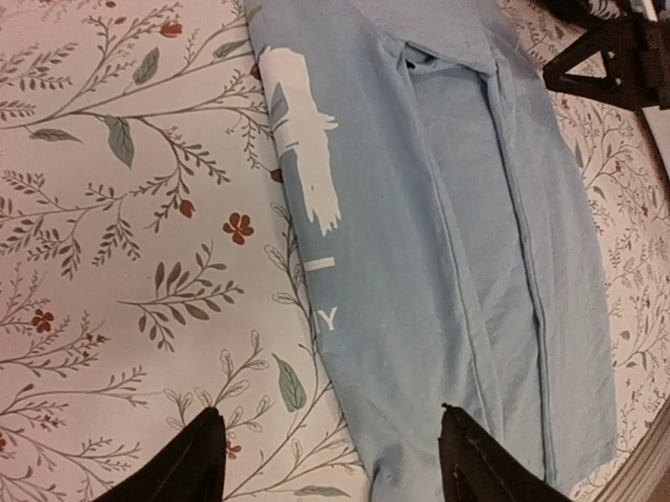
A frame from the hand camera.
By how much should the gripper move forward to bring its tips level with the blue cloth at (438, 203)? about 15.1 cm
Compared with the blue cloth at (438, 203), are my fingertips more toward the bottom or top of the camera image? bottom
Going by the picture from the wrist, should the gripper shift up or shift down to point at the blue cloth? up
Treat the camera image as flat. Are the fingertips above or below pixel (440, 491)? above
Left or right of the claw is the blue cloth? right
